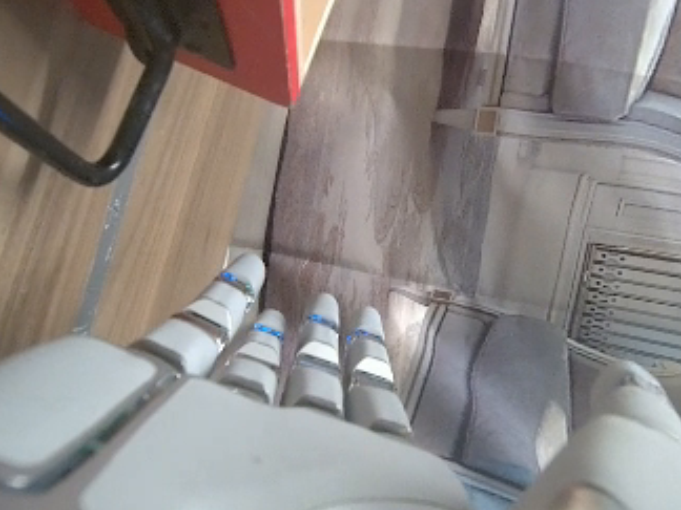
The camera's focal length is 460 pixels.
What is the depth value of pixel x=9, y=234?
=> About 19.0 centimetres
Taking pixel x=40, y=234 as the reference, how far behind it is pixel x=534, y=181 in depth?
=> About 27.5 centimetres
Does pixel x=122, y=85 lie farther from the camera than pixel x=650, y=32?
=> Nope
